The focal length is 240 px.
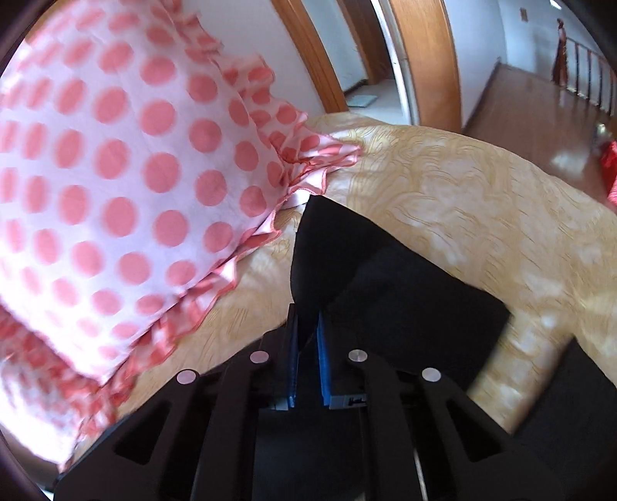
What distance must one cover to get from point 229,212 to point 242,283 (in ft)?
0.205

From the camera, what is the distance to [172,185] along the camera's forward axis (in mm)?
157

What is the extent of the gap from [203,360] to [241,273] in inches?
3.26

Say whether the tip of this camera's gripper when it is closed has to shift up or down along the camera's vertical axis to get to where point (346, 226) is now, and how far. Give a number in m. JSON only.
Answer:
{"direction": "up", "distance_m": 0.055}

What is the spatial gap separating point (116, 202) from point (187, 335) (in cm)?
12.9

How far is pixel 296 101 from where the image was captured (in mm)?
397

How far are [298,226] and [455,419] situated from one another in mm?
174

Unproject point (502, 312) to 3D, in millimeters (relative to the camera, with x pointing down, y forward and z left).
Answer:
(37, 105, -117)

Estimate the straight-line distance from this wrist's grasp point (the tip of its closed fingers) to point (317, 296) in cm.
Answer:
2.6

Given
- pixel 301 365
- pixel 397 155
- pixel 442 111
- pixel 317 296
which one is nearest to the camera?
pixel 301 365

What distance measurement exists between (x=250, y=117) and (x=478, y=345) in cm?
28.7

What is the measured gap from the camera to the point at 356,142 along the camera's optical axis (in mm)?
243

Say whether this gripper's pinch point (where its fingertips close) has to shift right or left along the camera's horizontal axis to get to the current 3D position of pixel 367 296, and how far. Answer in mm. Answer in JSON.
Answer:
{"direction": "right", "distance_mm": 35}

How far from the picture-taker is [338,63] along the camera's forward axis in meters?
1.961

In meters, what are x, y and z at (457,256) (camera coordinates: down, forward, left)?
(0.003, 0.137, -0.100)

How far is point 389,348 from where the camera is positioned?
120 mm

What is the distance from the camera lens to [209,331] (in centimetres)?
18.0

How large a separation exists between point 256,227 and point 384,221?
0.115 metres

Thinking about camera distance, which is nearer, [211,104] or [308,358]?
[308,358]

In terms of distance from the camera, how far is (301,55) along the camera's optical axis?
0.358m

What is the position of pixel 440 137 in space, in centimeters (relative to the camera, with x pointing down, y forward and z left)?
(-11.9, 20.2, -13.9)

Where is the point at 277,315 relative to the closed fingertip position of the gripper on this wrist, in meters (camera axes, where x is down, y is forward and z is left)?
(0.010, 0.037, 0.023)

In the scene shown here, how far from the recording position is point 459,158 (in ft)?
0.587

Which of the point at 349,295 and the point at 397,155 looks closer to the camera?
the point at 349,295

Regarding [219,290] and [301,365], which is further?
[219,290]

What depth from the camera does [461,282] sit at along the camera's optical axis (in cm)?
12.5

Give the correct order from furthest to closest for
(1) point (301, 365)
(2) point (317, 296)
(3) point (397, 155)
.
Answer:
1. (3) point (397, 155)
2. (2) point (317, 296)
3. (1) point (301, 365)
